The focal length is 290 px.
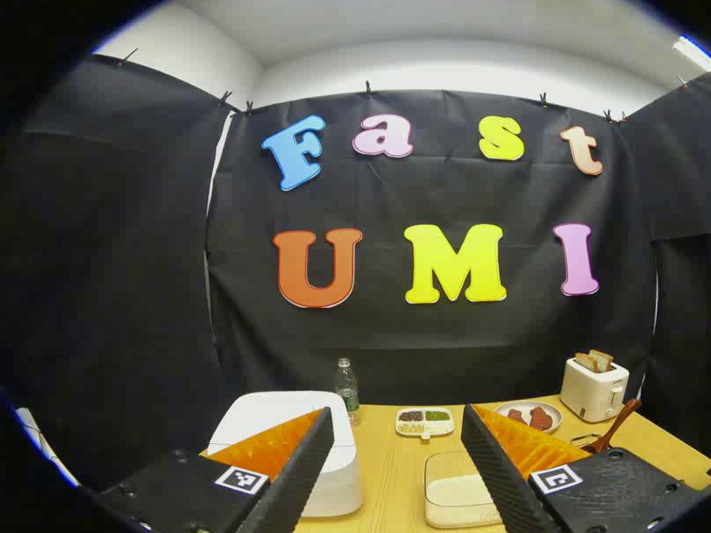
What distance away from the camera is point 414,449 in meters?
0.49

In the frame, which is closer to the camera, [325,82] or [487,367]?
[487,367]

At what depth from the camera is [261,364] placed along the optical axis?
912 millimetres

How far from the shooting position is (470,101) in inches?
36.12

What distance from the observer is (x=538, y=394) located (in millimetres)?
734

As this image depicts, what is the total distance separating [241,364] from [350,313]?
18.43 inches

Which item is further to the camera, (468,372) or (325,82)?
(325,82)

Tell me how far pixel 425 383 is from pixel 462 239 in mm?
557

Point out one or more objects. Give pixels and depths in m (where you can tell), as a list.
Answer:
- light wooden table [391, 531]
- white rice cooker [325, 460]
- divided dish [425, 422]: 0.600 m
- plastic bottle [346, 388]: 0.647 m

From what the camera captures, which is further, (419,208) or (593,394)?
(419,208)

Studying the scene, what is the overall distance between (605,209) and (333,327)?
3.562 ft

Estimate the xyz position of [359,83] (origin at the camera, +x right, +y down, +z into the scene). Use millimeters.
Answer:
(-38, -970, 1059)

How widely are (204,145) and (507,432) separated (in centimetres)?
125.7

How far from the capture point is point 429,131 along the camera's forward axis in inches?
36.73

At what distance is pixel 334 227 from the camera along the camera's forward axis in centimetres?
95.6

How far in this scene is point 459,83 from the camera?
3.203 feet

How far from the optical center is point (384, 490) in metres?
0.35

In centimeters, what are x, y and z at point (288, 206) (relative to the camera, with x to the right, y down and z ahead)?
(-25.1, -25.1, 99.7)
